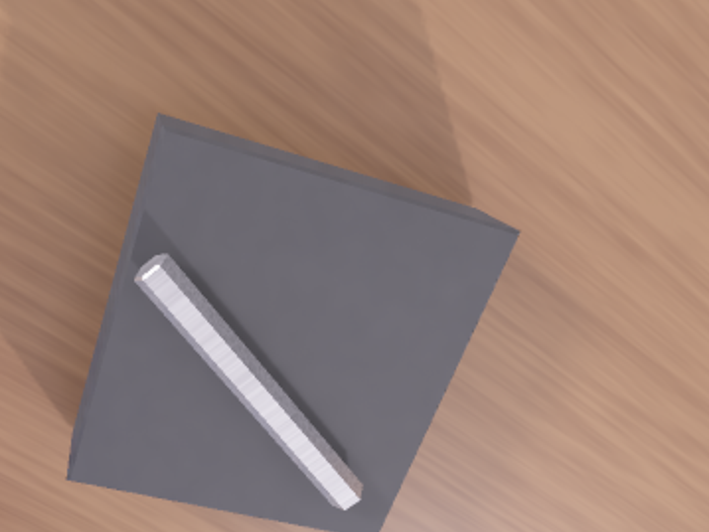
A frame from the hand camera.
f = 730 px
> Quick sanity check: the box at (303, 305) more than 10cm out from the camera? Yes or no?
yes
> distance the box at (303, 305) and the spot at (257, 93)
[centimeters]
Approximately 5cm.
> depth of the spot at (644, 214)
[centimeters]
Depth: 20cm.
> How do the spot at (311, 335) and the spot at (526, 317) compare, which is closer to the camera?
The spot at (311, 335) is in front.
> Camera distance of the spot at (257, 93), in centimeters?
The depth is 16cm.
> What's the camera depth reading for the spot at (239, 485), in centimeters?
Maybe 16cm.
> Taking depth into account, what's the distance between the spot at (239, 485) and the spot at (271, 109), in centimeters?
The distance is about 8cm.
